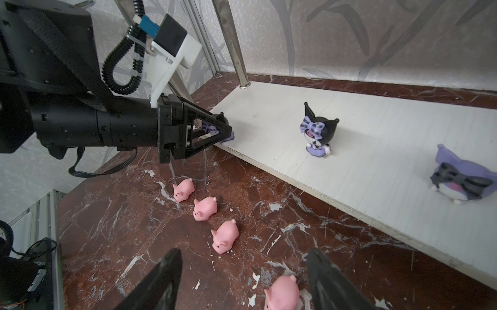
<question>In the camera image, the black-and-lilac horned figurine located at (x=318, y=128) is present on which side of the pig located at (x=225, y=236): right or left?</question>
<answer>right</answer>
<question>If you cropped rows off the bottom of the photo one at a time, which of the pig or the black-and-lilac horned figurine would disappear first?</question>
<answer>the pig</answer>
<question>If this image were a map with north pointing up, which of the black-and-lilac horned figurine or the pig would lie further north?</question>
<answer>the black-and-lilac horned figurine</answer>
<question>Camera's view: is leftward or rightward the way to push the pig so it ends up touching the black-and-lilac horned figurine?</question>
<answer>rightward</answer>
